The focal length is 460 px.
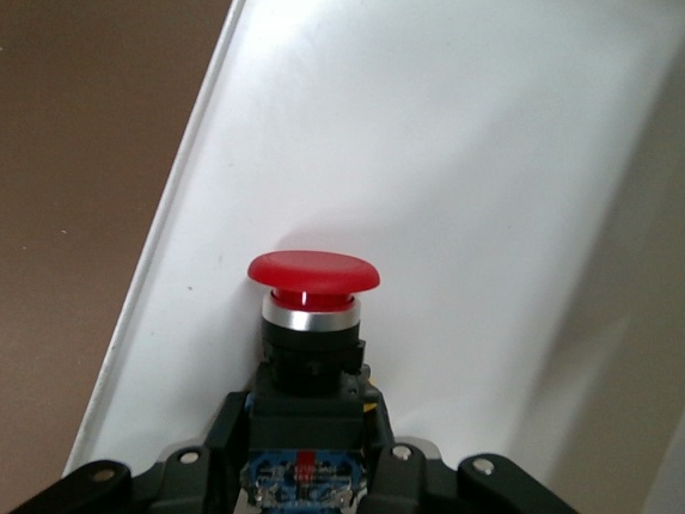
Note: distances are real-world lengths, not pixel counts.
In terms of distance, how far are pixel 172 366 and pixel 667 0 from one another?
22.0cm

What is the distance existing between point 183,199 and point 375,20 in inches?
3.38

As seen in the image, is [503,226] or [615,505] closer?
[503,226]

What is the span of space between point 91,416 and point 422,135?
0.148 meters

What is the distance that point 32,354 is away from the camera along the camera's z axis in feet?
0.928

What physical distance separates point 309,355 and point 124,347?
0.067 m

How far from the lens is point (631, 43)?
6.61 inches

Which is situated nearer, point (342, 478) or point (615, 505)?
point (342, 478)

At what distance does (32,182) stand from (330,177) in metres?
0.214

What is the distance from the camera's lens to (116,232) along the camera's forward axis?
11.02 inches

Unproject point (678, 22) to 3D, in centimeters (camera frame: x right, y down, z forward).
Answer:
(12.4, -8.7, 16.9)

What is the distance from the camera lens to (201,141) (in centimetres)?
14.7

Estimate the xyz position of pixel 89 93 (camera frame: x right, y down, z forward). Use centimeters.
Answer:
(-14.9, -9.6, 26.6)

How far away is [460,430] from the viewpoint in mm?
181

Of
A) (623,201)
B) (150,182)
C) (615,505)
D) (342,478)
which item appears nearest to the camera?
(342,478)

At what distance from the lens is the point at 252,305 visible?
0.157m

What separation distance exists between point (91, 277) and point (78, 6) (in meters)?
0.159

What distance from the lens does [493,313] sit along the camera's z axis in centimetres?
17.5

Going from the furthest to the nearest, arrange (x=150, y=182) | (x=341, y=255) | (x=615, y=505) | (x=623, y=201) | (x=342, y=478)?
(x=150, y=182)
(x=615, y=505)
(x=623, y=201)
(x=341, y=255)
(x=342, y=478)

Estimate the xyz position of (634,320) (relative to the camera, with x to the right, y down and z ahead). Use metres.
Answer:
(0.117, 0.026, 0.186)

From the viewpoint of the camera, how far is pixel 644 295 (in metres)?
0.185

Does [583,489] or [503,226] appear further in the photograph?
[583,489]

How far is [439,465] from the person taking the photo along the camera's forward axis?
0.396 ft
